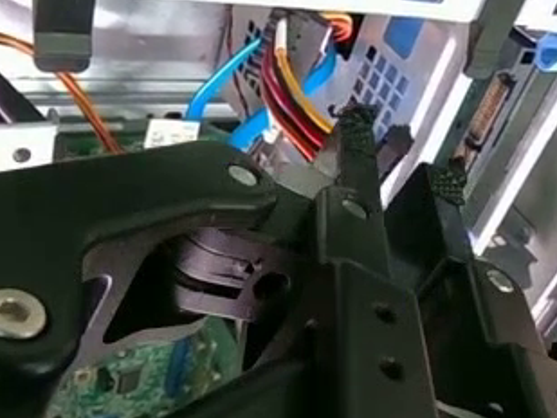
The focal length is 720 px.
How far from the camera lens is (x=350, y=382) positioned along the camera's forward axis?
0.257 ft

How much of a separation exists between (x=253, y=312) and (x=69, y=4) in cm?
5.6

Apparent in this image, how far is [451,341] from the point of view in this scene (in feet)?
0.384

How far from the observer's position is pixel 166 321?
0.111 m

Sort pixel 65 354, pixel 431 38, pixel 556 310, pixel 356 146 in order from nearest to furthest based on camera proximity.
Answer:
pixel 65 354
pixel 356 146
pixel 431 38
pixel 556 310

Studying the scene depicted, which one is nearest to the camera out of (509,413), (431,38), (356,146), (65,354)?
(65,354)

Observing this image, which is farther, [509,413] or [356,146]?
[356,146]

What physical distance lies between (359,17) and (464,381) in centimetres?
16.1

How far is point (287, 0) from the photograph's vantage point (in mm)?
132

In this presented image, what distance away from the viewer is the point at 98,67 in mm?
318

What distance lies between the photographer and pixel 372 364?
0.082 metres

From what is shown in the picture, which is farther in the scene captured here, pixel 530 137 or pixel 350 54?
pixel 350 54

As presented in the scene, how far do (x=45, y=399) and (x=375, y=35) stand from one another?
18.9 centimetres

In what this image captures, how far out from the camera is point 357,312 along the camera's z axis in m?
0.090

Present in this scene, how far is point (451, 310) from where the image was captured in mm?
122

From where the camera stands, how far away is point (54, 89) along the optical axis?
313 millimetres

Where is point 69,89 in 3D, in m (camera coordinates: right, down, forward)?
(-0.082, -0.047, 0.290)

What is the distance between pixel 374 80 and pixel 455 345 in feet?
0.457

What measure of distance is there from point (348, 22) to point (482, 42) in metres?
0.083

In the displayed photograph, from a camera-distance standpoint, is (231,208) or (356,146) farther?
(356,146)

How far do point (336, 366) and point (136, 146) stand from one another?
0.265 meters

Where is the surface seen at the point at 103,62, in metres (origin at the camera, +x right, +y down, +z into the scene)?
(-0.075, -0.064, 0.317)

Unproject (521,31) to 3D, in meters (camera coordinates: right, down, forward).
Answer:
(0.066, -0.048, 0.191)
